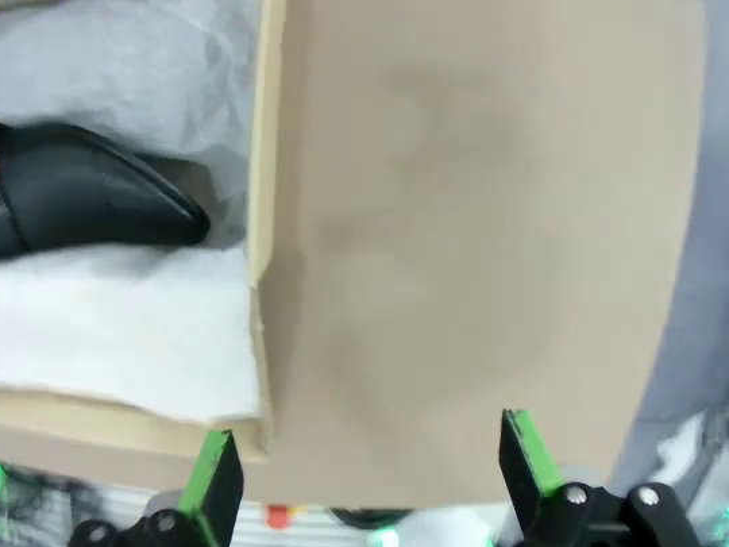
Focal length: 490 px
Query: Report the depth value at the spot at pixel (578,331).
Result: 47.1 cm.
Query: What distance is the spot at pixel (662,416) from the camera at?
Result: 157.0 cm, roughly.
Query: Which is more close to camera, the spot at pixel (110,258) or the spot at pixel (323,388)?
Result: It's the spot at pixel (110,258).
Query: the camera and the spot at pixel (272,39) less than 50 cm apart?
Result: yes
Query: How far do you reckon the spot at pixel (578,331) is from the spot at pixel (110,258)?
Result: About 43.2 cm apart.
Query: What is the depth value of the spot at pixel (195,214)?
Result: Roughly 33.5 cm from the viewpoint.
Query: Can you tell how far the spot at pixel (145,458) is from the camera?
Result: About 47.5 cm.
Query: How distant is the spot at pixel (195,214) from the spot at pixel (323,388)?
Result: Roughly 21.6 cm.
